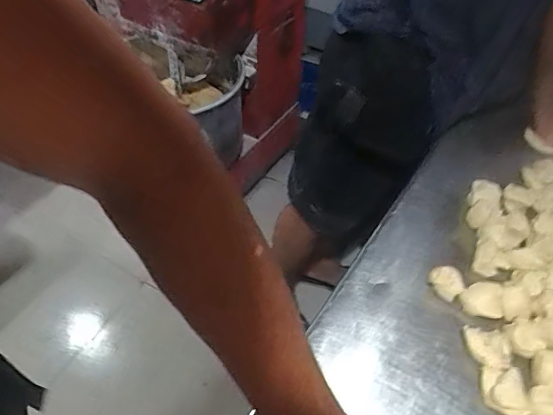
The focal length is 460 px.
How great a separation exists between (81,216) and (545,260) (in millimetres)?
1345

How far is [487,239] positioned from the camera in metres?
0.482

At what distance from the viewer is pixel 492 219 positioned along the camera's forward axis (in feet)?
1.620

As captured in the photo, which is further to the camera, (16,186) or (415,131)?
(16,186)

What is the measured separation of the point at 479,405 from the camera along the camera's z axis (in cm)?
37.5

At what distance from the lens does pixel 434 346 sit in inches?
16.06

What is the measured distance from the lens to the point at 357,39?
63.8 centimetres

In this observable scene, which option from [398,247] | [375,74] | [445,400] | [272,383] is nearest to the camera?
[272,383]

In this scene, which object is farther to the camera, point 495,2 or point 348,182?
point 348,182

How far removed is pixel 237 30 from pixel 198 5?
0.392ft

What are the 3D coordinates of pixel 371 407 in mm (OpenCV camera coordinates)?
(76, 161, 375)

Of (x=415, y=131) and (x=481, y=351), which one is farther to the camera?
(x=415, y=131)

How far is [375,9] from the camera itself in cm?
56.3

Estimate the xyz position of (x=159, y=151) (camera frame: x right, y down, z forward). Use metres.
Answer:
(-0.057, -0.027, 0.226)

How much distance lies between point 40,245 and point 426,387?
1.401 m

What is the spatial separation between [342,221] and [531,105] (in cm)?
38.9

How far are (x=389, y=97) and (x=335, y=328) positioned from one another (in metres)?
0.340

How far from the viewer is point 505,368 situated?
380 millimetres

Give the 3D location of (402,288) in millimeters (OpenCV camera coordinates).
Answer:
(121, 78, 445)

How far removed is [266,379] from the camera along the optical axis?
0.905 ft

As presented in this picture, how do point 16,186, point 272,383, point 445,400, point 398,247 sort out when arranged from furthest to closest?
point 16,186
point 398,247
point 445,400
point 272,383

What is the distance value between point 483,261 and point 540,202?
11.9 cm

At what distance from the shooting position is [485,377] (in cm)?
38.0
